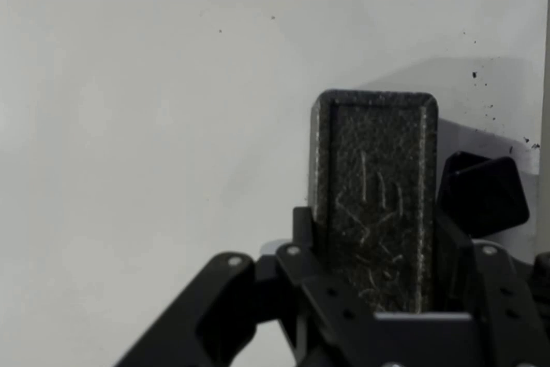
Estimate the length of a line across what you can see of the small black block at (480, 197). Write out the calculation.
Real size ~ 3.9 cm
Opposite edges: (469, 153), (491, 234)
Size in pixels = sqrt((491 - 469)**2 + (234 - 153)**2) = 84 px
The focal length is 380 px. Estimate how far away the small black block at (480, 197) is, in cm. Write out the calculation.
Distance = focal length * real size / size in pixels = 380 * 3.9 / 84 = 17.6 cm
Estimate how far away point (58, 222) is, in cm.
16.9
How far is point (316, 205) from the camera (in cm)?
15.1
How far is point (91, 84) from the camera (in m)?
0.171
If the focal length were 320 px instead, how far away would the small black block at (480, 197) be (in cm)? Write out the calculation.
Distance = focal length * real size / size in pixels = 320 * 3.9 / 84 = 14.9 cm
